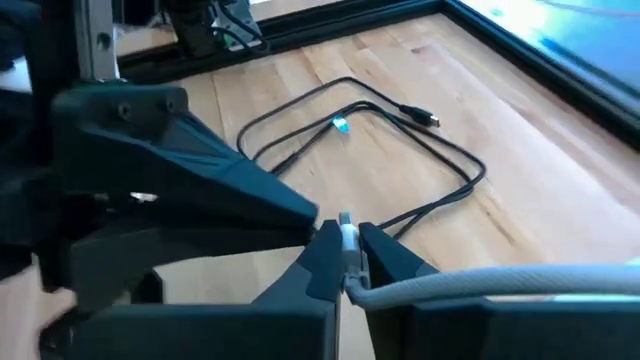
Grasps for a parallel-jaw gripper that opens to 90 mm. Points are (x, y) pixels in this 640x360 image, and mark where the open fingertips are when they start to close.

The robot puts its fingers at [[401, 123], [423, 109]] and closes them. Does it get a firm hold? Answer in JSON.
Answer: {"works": true}

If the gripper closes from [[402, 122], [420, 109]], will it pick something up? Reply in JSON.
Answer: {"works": true}

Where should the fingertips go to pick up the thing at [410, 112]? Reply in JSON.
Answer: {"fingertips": [[395, 134], [427, 105]]}

